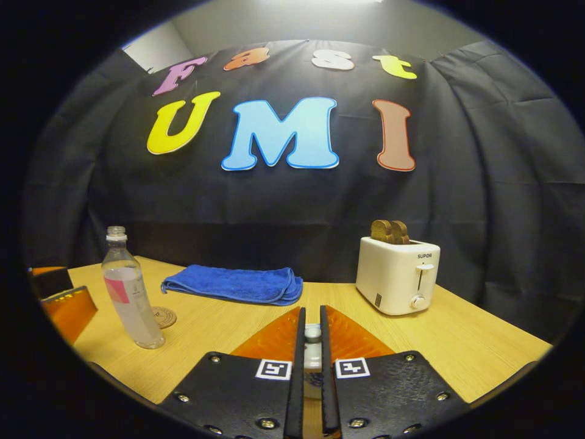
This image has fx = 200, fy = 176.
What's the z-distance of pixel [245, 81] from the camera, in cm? 57.3
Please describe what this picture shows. A black two-jawed gripper with orange parts faces a wooden table holding a clear bottle, a folded blue cloth and a white toaster with bread in it, in front of a black curtain with colourful letters reading "Fast UMI".
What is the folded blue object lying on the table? It is a blue cloth, likely a towel.
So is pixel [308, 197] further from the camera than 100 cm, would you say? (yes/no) No.
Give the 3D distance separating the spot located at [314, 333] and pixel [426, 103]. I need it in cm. 91.5
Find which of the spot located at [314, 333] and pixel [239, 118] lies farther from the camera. pixel [239, 118]
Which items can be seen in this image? Bottle, blue cloth, toaster, bread, round coaster-like disc, table, gripper, colourful letters, black curtain.
